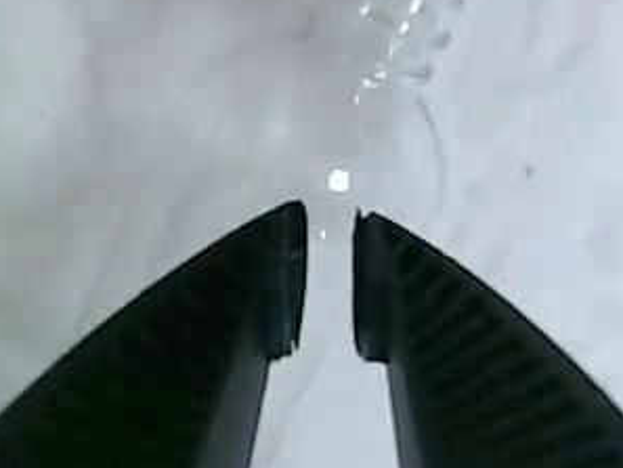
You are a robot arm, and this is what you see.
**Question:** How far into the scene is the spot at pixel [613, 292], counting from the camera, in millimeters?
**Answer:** About 175 mm

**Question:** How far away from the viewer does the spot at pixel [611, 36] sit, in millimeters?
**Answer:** About 151 mm

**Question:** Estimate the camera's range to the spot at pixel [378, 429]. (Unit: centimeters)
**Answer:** About 19.7 cm

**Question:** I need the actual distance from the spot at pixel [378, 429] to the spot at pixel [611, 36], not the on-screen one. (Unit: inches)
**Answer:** About 3.6 in

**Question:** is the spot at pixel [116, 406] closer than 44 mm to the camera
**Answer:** No

